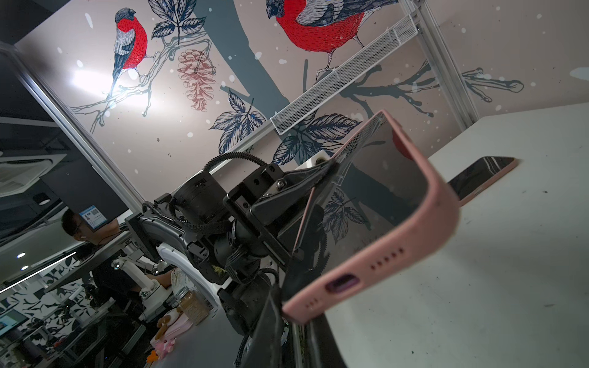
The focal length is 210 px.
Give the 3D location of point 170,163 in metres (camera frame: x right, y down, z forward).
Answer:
(-0.393, -0.052, 0.659)

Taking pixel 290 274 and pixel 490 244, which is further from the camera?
pixel 490 244

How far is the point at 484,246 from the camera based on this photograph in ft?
1.04

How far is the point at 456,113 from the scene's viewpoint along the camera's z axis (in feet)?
2.26

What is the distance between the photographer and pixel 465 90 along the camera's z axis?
65.2 centimetres

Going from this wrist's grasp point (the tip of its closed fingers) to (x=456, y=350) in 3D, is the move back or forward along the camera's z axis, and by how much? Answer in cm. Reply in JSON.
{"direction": "forward", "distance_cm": 14.5}

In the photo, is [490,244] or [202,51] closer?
[490,244]

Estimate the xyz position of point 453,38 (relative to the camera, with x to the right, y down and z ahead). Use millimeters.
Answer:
(464, -386, 599)

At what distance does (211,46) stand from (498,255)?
0.79 meters

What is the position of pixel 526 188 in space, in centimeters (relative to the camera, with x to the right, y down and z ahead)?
(39.5, 1.2, 35.0)

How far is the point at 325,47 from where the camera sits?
0.64 metres

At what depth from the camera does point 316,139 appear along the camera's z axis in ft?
2.24

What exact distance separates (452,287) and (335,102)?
54.1cm

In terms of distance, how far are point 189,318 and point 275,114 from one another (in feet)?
2.19

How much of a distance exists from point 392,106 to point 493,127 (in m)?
0.26

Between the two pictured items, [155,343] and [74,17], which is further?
[155,343]

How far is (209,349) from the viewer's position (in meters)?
0.53

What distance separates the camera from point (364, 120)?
684mm

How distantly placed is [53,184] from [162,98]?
0.47m

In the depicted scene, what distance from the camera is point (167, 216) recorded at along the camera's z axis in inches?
15.09

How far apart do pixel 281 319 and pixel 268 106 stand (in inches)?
25.46

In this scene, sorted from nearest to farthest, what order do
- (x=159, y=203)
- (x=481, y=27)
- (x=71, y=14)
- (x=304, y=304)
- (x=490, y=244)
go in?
(x=304, y=304) → (x=490, y=244) → (x=159, y=203) → (x=481, y=27) → (x=71, y=14)

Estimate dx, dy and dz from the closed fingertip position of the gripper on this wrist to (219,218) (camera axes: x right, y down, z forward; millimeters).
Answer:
(-89, -8, 156)

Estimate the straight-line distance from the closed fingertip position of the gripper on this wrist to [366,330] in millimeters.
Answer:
307

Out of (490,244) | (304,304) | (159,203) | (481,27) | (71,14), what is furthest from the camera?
(71,14)

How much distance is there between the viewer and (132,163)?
651 millimetres

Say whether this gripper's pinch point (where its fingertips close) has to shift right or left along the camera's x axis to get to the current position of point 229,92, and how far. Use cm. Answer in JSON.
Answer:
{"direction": "left", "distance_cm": 20.0}
